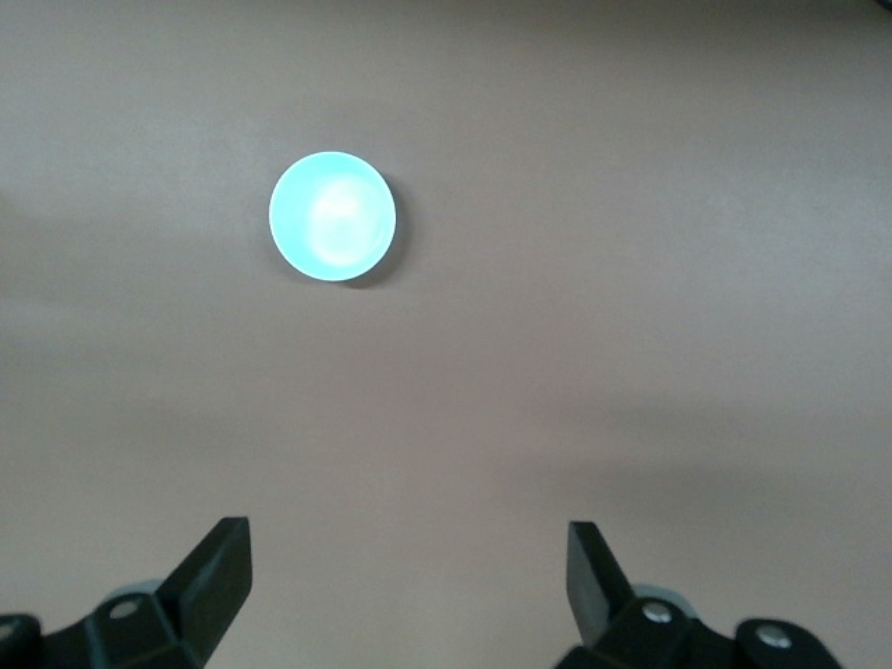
### width of the blue bowl at pixel [333, 215] in inches? Leave out the unit.
4.7

